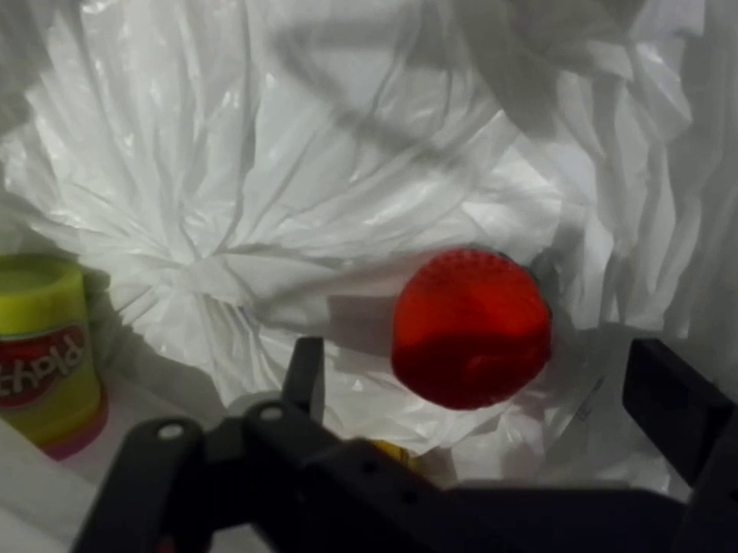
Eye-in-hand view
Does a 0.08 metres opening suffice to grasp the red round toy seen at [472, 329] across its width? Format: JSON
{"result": true}
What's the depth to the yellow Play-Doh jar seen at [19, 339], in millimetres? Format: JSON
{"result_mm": 163}
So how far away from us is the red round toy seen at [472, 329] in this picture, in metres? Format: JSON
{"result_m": 0.150}
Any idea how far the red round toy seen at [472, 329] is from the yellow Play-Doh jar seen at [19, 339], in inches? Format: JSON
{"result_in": 5.1}
